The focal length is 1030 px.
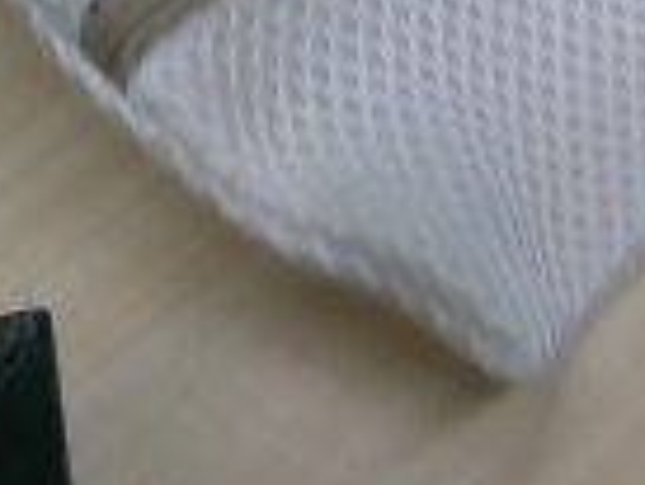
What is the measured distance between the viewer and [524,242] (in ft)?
0.490

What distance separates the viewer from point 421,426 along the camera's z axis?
0.140 meters

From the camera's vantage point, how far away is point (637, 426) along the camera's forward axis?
138mm

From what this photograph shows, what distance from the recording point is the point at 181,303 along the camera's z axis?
0.153 m

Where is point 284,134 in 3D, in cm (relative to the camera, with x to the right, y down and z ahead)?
(-0.5, -1.6, 15.1)

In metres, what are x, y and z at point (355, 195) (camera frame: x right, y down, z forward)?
(0.005, -0.007, 0.149)

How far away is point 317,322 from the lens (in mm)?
150

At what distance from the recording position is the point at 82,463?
0.461 ft

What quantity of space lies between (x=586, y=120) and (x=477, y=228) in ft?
0.088

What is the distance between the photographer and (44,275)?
15.7cm

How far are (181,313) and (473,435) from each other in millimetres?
46

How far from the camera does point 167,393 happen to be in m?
0.145

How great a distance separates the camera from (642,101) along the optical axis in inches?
6.30

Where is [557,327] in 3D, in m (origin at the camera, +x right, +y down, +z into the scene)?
(0.034, 0.012, 0.145)

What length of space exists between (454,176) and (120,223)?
5.1 centimetres

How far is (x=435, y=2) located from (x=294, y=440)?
0.229ft

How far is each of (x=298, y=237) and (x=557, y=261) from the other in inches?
1.51
